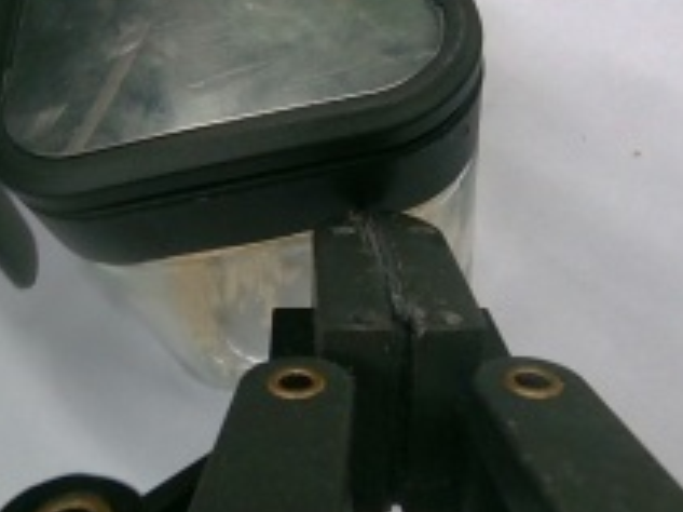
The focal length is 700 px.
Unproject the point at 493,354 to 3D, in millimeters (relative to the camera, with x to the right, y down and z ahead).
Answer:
(18, 11, 83)

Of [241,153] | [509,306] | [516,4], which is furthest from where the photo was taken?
[516,4]

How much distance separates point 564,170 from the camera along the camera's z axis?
18.1cm

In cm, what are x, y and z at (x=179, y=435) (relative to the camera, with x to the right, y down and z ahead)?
(-3.8, 4.2, 16.2)

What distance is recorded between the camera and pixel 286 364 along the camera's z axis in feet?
0.238

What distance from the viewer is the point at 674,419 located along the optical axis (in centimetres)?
14.7

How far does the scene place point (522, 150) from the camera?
7.31 inches

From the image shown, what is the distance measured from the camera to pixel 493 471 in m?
0.068

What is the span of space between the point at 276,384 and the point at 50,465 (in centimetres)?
11.8

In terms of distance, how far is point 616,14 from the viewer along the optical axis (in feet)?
0.666

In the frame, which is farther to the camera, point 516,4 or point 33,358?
point 516,4

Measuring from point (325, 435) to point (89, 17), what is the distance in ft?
0.268

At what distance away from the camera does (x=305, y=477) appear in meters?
0.058

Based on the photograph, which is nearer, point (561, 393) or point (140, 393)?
point (561, 393)

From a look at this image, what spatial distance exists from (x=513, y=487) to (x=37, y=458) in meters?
0.138

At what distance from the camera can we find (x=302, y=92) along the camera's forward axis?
0.097m

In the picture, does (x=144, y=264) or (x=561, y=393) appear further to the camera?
(x=144, y=264)

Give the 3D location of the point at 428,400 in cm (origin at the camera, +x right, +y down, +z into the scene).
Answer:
(0.9, 1.6, 7.7)

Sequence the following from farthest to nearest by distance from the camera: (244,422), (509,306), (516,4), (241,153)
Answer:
1. (516,4)
2. (509,306)
3. (241,153)
4. (244,422)

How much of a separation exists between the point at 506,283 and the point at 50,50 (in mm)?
111

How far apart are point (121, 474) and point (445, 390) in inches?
4.32

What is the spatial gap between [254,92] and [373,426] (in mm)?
49

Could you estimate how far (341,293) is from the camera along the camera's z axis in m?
0.081
